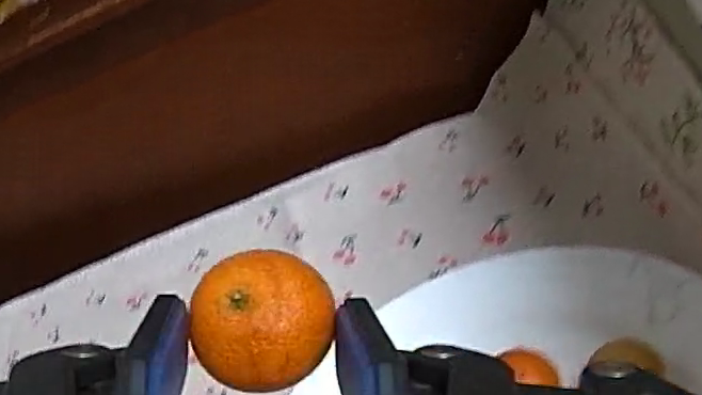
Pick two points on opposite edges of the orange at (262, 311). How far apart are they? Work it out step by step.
True size ≈ 2.6 cm
Edges: (262, 251), (262, 391)
Apparent size = 391 − 251 = 140 px
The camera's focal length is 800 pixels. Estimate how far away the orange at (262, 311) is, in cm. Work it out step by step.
Distance = focal length × true size / apparent size = 800 × 2.6 / 140 = 14.9 cm
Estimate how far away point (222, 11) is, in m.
0.412
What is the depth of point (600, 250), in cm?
29.7
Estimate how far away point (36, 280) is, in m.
0.531
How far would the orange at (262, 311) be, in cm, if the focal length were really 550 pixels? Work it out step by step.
Distance = focal length × true size / apparent size = 550 × 2.6 / 140 = 10.2 cm
